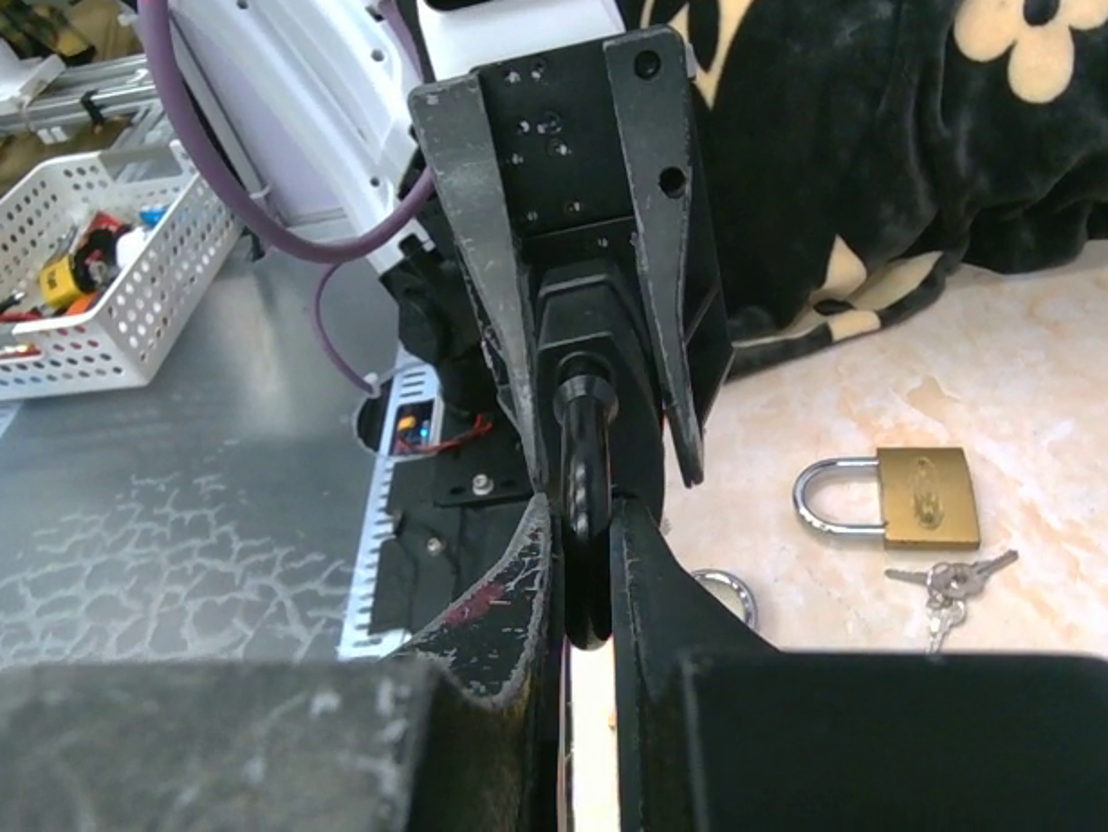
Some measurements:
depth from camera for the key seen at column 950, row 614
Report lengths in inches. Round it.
The z-distance from the camera to the key seen at column 950, row 614 is 16 in.
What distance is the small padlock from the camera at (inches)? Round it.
The photo places the small padlock at a depth of 17 in.
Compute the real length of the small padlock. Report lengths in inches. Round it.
The longest visible dimension of the small padlock is 4 in.
